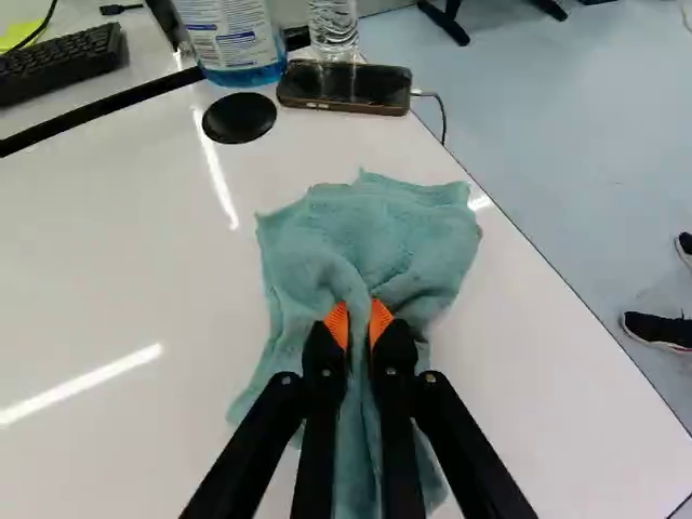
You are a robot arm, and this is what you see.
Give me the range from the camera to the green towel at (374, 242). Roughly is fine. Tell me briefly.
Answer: 17 cm from the camera.
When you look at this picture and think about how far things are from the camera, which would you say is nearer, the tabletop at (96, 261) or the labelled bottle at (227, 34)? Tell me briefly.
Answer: Pretty sure it's the tabletop.
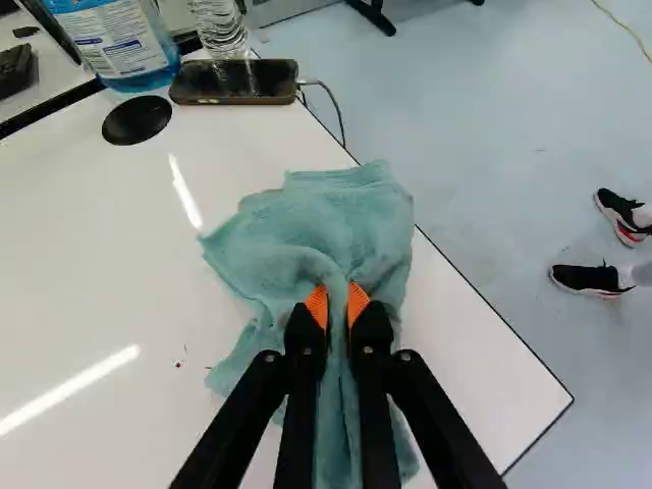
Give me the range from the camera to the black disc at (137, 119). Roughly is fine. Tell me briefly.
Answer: 30 cm from the camera.
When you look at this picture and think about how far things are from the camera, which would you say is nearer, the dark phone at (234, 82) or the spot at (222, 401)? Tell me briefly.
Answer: Pretty sure it's the spot at (222, 401).
